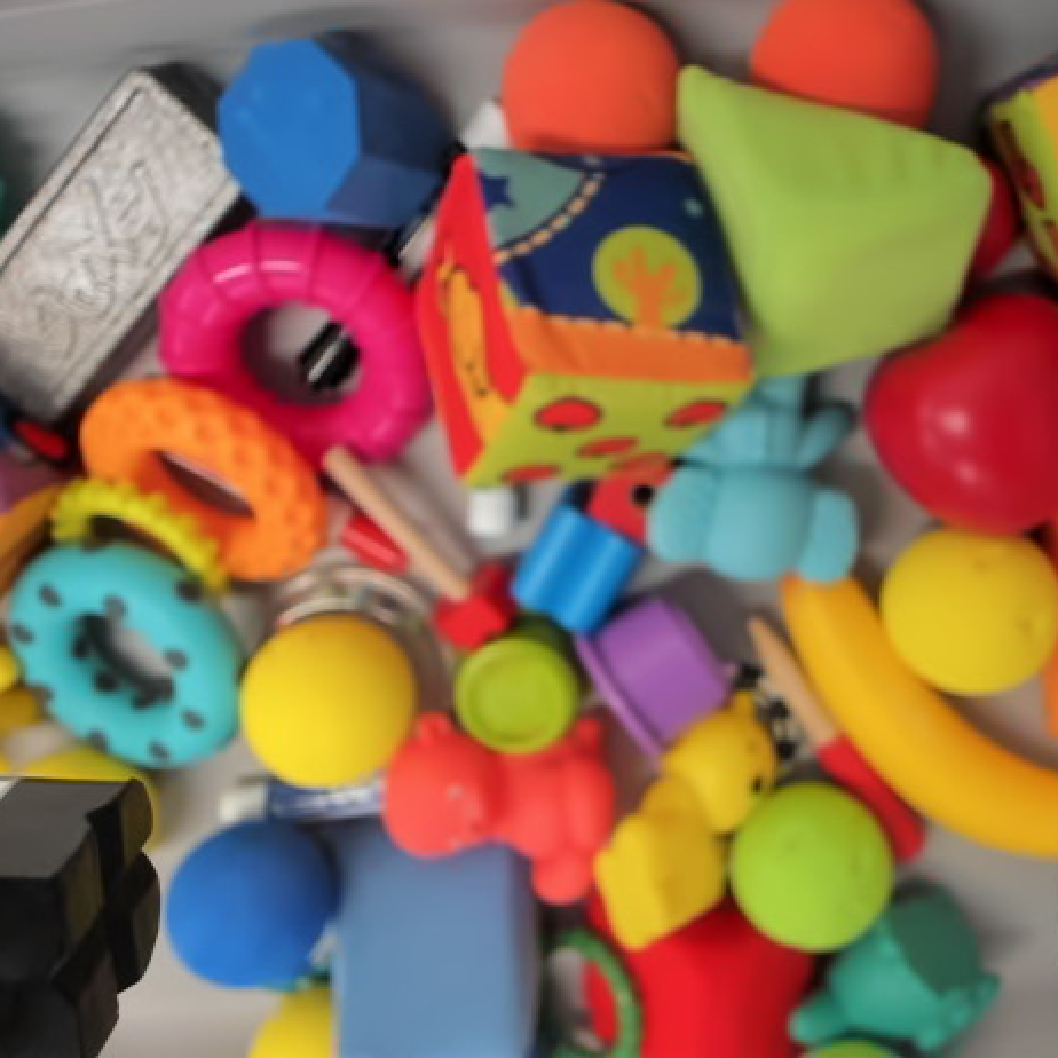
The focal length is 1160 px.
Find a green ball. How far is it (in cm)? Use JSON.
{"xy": [811, 864], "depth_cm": 43.0}
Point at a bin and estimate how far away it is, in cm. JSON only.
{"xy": [17, 28], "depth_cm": 34.5}
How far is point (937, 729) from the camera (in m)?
0.433
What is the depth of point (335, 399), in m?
0.443
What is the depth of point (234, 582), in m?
0.462
